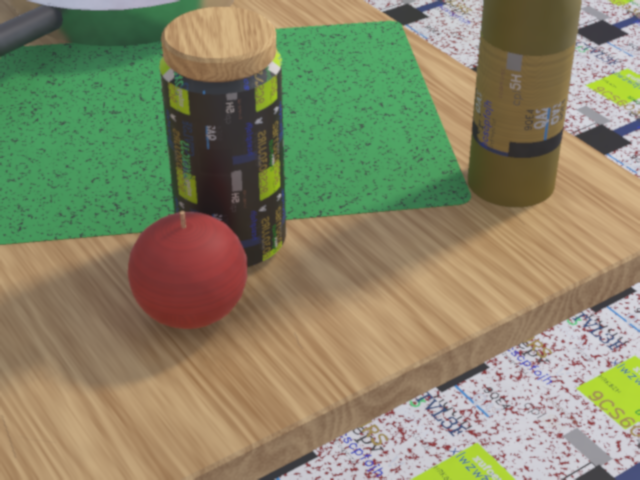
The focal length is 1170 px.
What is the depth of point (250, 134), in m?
0.67
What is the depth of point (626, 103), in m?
2.41
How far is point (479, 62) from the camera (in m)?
0.75
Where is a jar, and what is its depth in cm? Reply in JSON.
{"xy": [226, 123], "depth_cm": 66.0}
